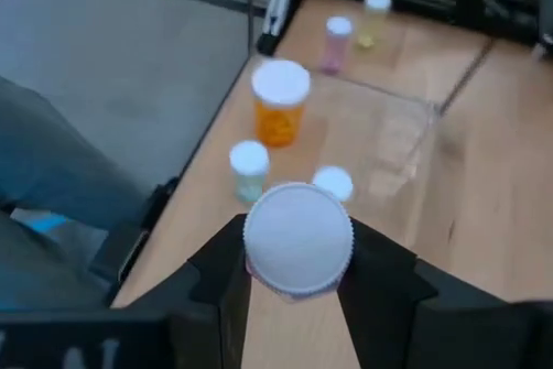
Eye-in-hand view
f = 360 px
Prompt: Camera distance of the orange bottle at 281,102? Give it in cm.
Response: 27 centimetres

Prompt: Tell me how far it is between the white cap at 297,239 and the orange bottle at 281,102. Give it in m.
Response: 0.20 metres

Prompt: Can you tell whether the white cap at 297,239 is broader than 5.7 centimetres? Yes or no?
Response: no

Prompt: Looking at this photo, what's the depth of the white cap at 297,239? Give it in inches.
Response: 3 inches

